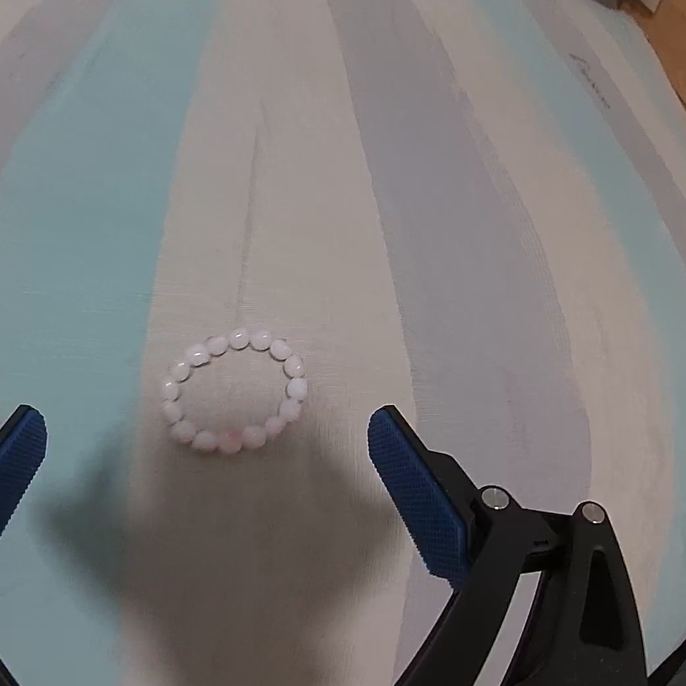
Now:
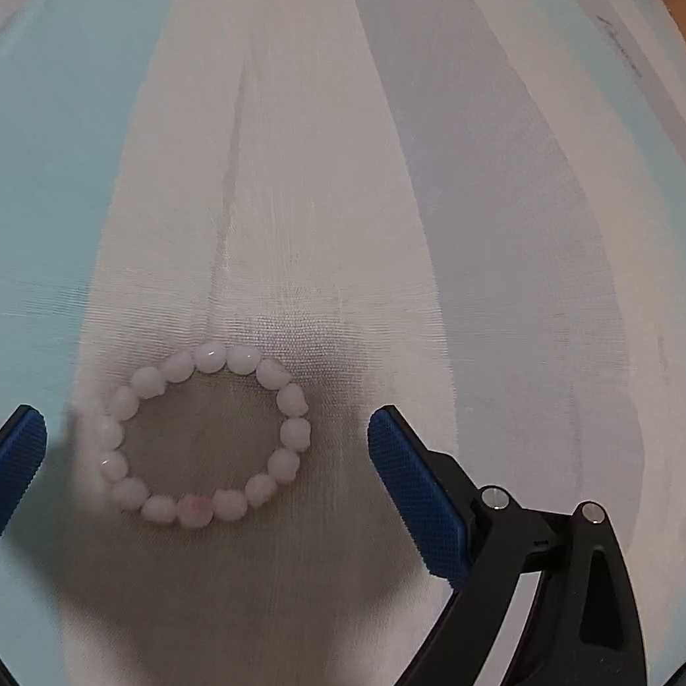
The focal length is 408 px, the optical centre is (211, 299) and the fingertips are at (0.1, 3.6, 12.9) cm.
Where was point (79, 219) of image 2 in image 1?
[139, 244]
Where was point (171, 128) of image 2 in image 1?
[204, 176]
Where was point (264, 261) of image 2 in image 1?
[274, 275]
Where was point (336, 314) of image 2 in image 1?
[325, 312]
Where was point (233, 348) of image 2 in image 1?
[254, 331]
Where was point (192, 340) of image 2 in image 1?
[226, 327]
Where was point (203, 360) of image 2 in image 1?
[234, 339]
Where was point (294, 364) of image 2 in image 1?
[296, 344]
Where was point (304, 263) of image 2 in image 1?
[302, 277]
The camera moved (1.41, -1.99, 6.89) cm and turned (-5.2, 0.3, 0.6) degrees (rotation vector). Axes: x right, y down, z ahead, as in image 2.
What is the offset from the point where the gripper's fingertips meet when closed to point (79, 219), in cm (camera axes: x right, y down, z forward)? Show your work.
In image 1: (139, 244)
Lens distortion: too large to triangulate
Depth ≈ 17.5 cm
Right of the camera ≈ -6.0 cm
Down from the camera ≈ -3.6 cm
From the fingertips = (right, down, depth) − fingertips = (-6.0, -3.6, 17.5) − (0.1, 3.6, 12.9) = (-6.1, -7.2, 4.6) cm
Is that point where the fingertips would close? no
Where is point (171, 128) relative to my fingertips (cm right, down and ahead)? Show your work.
In image 1: (204, 176)
Lens distortion: too large to triangulate
Depth ≈ 19.3 cm
Right of the camera ≈ -2.0 cm
Down from the camera ≈ -8.7 cm
From the fingertips = (right, down, depth) − fingertips = (-2.0, -8.7, 19.3) − (0.1, 3.6, 12.9) = (-2.1, -12.3, 6.4) cm
Is that point where the fingertips would close? no
